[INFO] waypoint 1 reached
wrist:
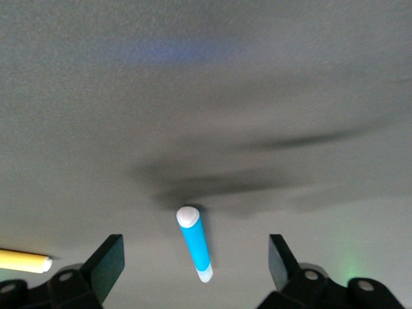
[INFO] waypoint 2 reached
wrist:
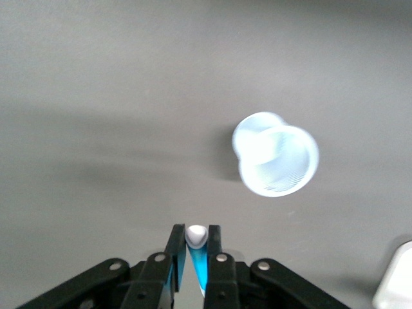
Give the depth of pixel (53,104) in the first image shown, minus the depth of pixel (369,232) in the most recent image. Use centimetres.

-34.2

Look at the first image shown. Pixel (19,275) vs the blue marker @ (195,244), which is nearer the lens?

blue marker @ (195,244)

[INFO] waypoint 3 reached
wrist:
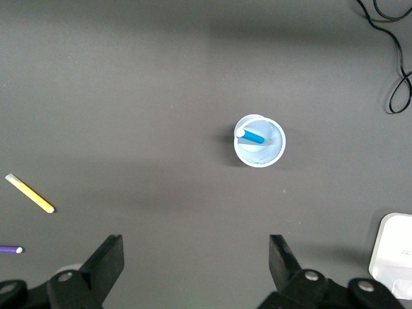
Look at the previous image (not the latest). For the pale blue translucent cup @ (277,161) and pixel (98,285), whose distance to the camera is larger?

pale blue translucent cup @ (277,161)

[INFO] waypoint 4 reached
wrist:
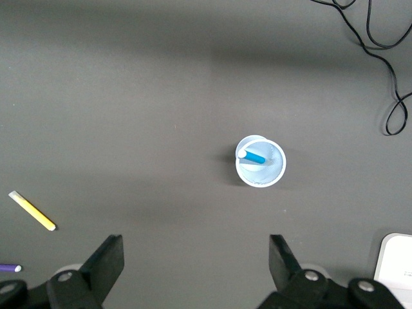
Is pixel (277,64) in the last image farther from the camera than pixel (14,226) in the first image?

Yes

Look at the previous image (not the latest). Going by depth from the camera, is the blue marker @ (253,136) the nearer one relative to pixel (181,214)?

Yes

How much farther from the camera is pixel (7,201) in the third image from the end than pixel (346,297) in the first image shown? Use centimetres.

30.4

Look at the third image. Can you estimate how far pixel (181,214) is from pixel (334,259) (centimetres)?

37.4

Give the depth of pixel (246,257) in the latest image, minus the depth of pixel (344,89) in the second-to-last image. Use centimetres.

7.6

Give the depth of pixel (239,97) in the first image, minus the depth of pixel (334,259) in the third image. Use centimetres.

-47.5

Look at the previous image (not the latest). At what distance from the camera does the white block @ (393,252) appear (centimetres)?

55.1

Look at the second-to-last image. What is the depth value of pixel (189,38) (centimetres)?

50.2

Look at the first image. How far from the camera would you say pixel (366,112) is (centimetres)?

10.8

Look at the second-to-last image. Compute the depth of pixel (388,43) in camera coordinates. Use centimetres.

48.1

